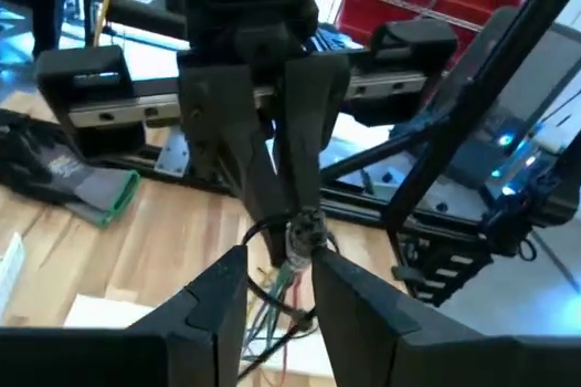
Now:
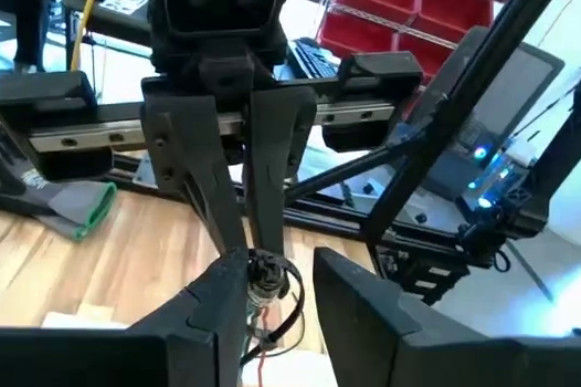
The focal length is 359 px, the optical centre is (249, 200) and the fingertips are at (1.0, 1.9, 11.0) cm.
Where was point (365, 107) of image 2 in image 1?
[396, 79]
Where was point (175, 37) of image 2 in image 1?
[210, 8]
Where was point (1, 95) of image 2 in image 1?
[45, 68]
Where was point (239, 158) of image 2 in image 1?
[269, 134]
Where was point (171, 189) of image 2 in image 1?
[203, 165]
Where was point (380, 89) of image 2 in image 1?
[412, 59]
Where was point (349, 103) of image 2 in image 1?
[380, 74]
